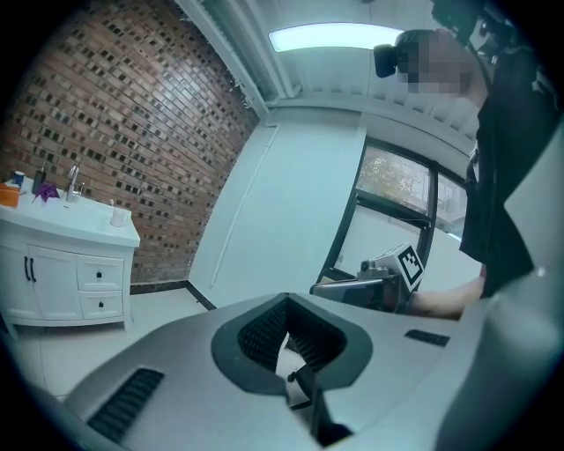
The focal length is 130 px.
Operator: The spot at x=267, y=178 farther than the spot at x=247, y=305 by (inches)? Return JSON.
Robot: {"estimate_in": 49.6}
Operator: dist the spot at x=300, y=274 to the spot at x=276, y=178 (inches)? Return JSON.
Robot: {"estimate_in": 37.4}
Operator: Say whether the spot at x=349, y=120 is located less than 100 inches from the camera that shot this. Return JSON.
Robot: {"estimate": true}
Operator: what is distance of the spot at x=163, y=275 to the camera
(in inches) Return JSON.
Robot: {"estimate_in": 43.9}
Operator: What depth would a depth sensor at the camera report for the spot at x=276, y=178 (inches)? Return JSON.
Robot: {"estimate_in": 51.6}
Operator: how far is the spot at x=247, y=305 from the spot at x=349, y=120 in real life
(in inches) Return JSON.
Robot: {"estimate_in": 73.0}
Operator: What's the distance to the spot at x=204, y=170 from the camera position (inches)? Return JSON.
Robot: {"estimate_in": 48.0}
